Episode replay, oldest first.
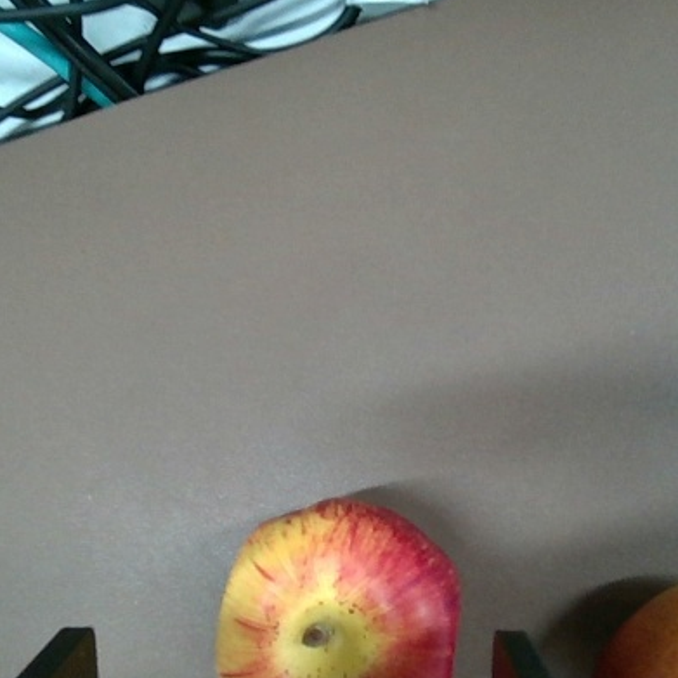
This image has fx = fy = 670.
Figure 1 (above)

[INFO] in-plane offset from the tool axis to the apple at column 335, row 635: 10 mm right, then 4 mm up
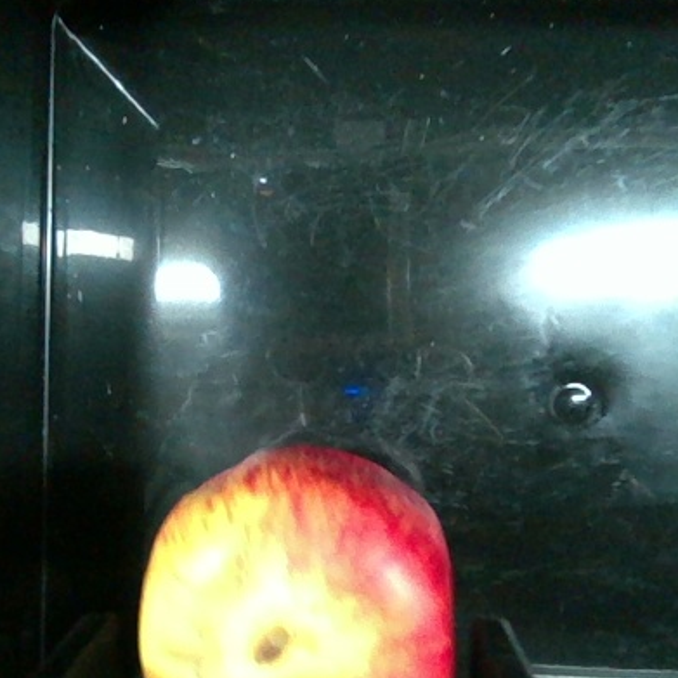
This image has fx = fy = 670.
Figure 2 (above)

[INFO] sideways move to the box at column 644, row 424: 93 mm right
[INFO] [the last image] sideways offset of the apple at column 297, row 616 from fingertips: 3 mm right
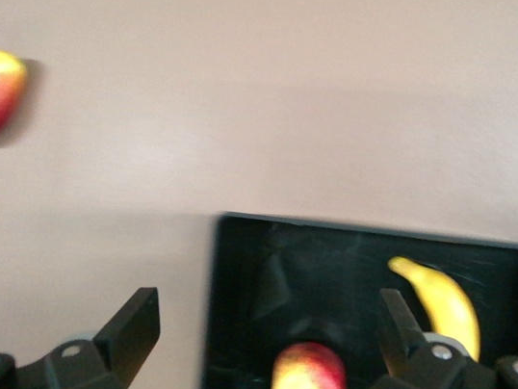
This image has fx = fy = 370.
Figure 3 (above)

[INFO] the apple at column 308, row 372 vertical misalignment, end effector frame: 136 mm down
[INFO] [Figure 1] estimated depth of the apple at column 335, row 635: 173 mm
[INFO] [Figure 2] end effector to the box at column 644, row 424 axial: 21 mm
